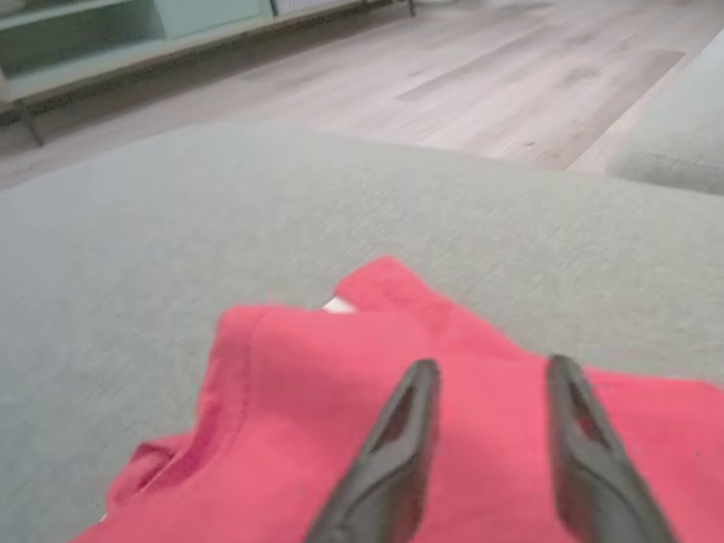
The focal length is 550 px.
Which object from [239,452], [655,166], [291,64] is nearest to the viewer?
[239,452]

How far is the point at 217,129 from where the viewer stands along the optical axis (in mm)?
578

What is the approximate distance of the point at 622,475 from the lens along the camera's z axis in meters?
0.069

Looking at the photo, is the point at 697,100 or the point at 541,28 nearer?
the point at 697,100

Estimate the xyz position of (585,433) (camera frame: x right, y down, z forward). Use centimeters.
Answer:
(3.5, 2.6, 8.0)

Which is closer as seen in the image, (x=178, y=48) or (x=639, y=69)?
(x=639, y=69)

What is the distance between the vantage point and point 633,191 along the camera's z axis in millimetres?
339

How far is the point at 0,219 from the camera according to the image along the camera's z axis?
0.460 meters

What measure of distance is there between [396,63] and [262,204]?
1993mm

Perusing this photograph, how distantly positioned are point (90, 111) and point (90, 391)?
2.138 m

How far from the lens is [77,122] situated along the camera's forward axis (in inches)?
81.06

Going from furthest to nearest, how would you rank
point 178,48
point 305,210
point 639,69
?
point 178,48 > point 639,69 > point 305,210

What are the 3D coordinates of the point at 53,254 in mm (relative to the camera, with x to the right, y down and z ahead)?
(-185, -8, 382)

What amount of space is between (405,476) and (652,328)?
0.175m

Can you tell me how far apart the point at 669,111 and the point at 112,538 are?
588 mm

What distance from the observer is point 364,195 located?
0.374m

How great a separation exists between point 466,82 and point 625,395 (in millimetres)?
1893

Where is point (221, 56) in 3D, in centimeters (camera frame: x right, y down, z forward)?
(-58.4, -92.4, 264.7)

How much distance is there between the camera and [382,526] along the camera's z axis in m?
0.072

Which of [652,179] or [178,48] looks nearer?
[652,179]

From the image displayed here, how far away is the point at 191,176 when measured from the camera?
46.2 centimetres

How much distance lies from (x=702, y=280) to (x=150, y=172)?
1.362 feet

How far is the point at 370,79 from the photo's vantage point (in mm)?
2070
